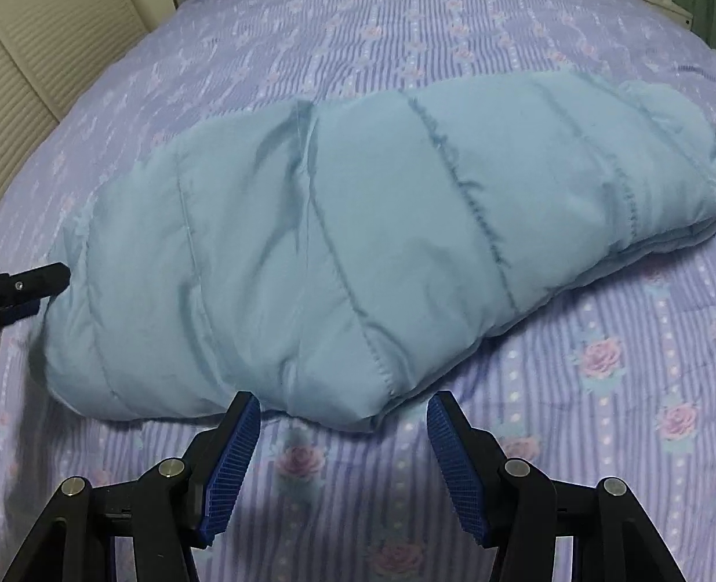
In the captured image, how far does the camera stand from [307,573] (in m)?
0.115

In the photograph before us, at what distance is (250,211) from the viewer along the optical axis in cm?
14.1

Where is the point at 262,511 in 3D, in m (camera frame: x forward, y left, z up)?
(0.132, 0.041, -0.096)

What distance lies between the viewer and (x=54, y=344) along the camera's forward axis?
153mm

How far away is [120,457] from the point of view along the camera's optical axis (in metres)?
0.160

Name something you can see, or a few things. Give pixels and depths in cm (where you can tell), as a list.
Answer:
- purple flowered bed sheet [628,424]: 12.5 cm
- bedside stand [669,3]

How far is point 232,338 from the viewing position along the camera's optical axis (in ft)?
0.439

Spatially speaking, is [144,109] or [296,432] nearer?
[296,432]

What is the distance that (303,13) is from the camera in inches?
16.69

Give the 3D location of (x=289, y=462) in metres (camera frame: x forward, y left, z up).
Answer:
(0.141, 0.029, -0.074)

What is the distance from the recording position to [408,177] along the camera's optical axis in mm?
137

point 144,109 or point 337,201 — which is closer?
point 337,201

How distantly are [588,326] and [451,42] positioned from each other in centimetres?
30.9

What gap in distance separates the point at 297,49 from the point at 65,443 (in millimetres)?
446

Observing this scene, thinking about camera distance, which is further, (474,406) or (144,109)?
(144,109)

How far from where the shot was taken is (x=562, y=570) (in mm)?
94

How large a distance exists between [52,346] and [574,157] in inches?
11.38

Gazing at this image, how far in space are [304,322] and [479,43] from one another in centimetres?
34.0
